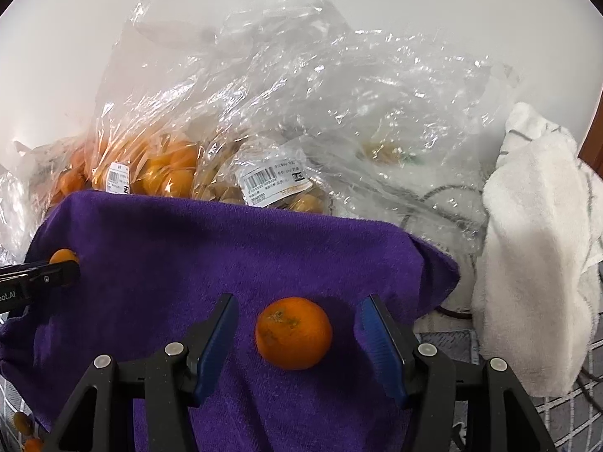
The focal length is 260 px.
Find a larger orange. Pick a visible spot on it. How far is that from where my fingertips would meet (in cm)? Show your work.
Where the fingertips would meet: pixel (302, 304), depth: about 12.9 cm
Larger orange: pixel (294, 331), depth: about 12.1 cm
Ahead = object depth - fingertip depth = 12.1 - 12.9 = -0.8 cm
Right of the fingertips: about -0.4 cm
Down from the fingertips: about 1.2 cm
Distance = sqrt(ahead^2 + right^2 + down^2) = sqrt((-0.8)^2 + (-0.4)^2 + 1.2^2) = 1.5 cm
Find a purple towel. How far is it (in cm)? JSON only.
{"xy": [157, 261], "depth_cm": 18.3}
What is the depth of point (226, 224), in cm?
17.4
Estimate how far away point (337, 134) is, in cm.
20.1
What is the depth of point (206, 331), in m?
0.083
